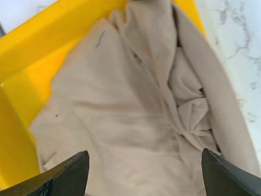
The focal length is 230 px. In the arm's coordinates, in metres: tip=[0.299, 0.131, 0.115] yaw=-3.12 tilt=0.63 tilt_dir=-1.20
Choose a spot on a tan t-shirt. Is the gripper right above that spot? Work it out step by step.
Tan t-shirt: pixel (126, 137)
Where the gripper would land: (167, 120)
Gap right in the picture ≈ -0.044 m
Gap up in the picture ≈ -0.023 m
Picture right, in the arm's axes = (cos(yaw), sin(yaw)) = (cos(-3.12), sin(-3.12)) = (-1.000, -0.022)
Picture up, in the arm's axes = (-sin(yaw), cos(yaw)) = (0.022, -1.000)
Move = gap right × picture right + gap up × picture up = -0.044 × (-1.000, -0.022) + (-0.023) × (0.022, -1.000) = (0.043, 0.024) m
Goal = tip + move = (0.299, 0.131) + (0.043, 0.024) = (0.342, 0.155) m
Distance to move = √(0.043² + 0.024²) = 0.049 m
Lined up (within 0.02 m)? 0.049 ≥ 0.02, so no
